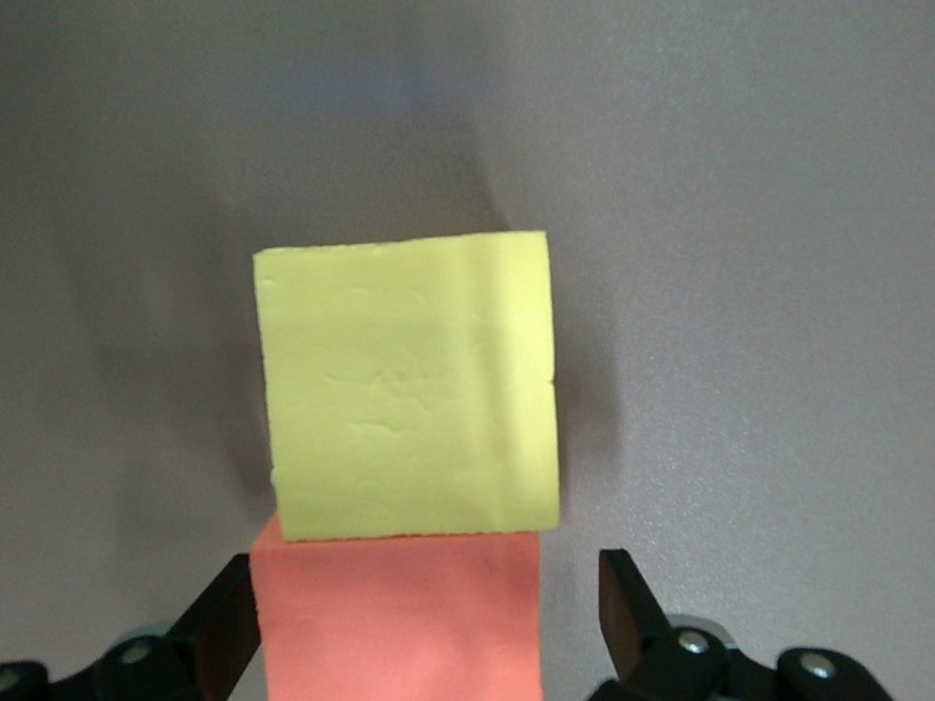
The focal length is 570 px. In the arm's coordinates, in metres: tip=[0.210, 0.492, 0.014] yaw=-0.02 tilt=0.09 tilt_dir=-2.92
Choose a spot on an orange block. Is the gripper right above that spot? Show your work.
Orange block: pixel (398, 615)
Where the gripper would land: (433, 558)
Offset right in the image ≈ -0.003 m
Offset up in the image ≈ 0.006 m, ignoring height (the point only appears below the landing spot because of the viewpoint)
Image right, in the arm's axes = (cos(yaw), sin(yaw)) = (cos(-0.02), sin(-0.02)) = (1.000, -0.020)
Image up, in the arm's axes = (-sin(yaw), cos(yaw)) = (0.020, 1.000)
Move = offset right × image right + offset up × image up = -0.003 × (1.000, -0.020) + 0.006 × (0.020, 1.000) = (-0.003, 0.006) m
Target = tip + move = (0.210, 0.492) + (-0.003, 0.006) = (0.207, 0.498) m
Length of the move = √((-0.003)² + 0.006²) = 0.007 m
Lined up (within 0.02 m)? 0.007 < 0.02, so yes
